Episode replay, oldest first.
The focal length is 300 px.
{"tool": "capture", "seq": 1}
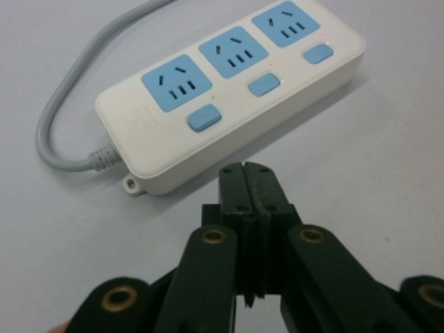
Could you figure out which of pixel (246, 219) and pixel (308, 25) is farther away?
pixel (308, 25)

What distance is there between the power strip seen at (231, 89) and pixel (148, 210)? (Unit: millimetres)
87

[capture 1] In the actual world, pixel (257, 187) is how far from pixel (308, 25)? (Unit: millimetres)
150

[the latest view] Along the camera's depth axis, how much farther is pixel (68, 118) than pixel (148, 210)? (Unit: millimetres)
32

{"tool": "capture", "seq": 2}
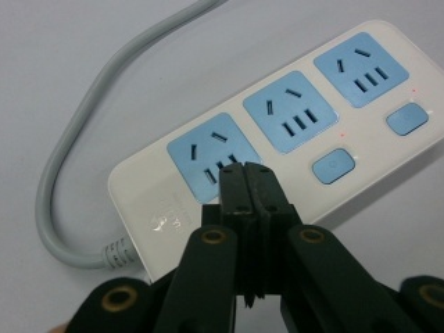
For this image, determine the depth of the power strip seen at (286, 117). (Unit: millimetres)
142

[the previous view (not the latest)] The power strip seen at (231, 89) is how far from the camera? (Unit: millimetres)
179

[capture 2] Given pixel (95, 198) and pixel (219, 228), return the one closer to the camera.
pixel (219, 228)

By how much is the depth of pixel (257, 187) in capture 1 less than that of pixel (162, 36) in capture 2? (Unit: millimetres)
107

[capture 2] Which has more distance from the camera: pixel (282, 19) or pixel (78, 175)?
pixel (282, 19)

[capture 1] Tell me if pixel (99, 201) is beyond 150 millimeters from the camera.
yes

